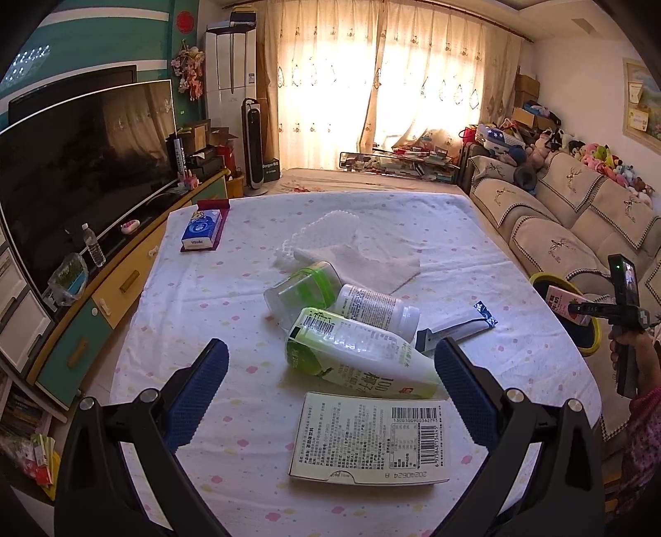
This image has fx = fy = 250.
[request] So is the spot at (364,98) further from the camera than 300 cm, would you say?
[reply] No.
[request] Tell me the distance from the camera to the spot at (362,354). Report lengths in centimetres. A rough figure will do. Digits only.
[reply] 19
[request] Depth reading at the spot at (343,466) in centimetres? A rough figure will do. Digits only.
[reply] 14
